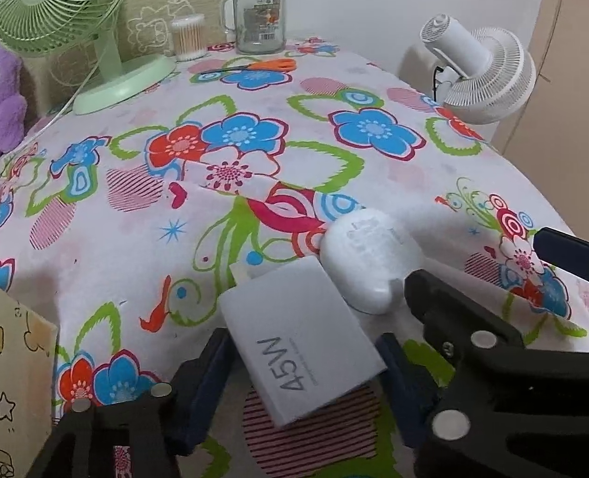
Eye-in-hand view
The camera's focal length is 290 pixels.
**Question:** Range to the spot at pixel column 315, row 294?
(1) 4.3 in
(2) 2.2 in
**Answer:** (1)

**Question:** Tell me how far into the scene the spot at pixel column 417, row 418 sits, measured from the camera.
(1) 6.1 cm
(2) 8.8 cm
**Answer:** (1)

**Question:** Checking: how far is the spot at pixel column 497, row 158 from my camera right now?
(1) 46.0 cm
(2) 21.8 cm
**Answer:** (2)

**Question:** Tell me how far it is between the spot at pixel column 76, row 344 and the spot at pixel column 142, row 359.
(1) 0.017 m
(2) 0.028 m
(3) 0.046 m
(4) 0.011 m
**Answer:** (3)

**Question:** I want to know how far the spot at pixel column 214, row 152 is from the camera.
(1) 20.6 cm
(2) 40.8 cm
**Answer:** (1)

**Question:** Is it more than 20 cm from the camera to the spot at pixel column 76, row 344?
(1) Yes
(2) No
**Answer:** (2)

